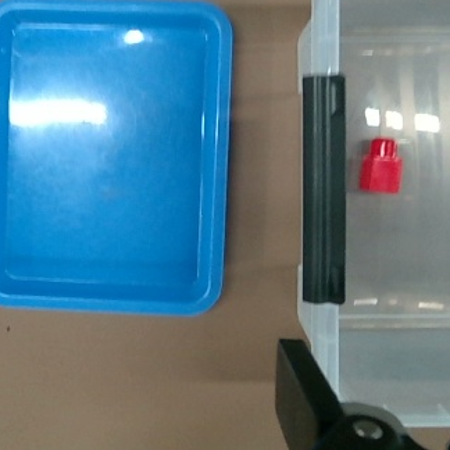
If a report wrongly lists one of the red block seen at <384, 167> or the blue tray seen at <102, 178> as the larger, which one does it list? The red block
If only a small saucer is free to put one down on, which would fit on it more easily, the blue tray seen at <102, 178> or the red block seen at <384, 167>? The red block
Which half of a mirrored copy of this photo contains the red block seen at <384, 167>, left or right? Left
